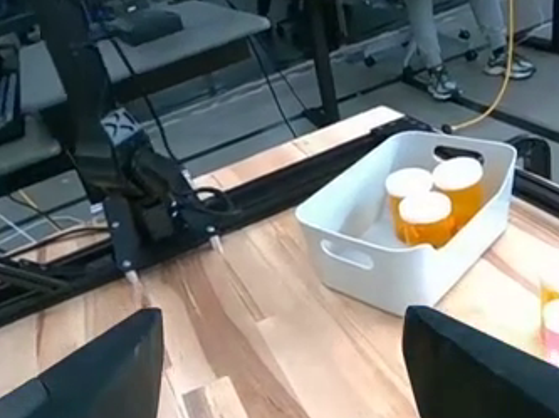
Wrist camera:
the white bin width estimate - 8.7 inches.
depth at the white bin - 18.1 inches.
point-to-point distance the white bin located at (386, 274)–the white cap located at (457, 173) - 5.6 inches.
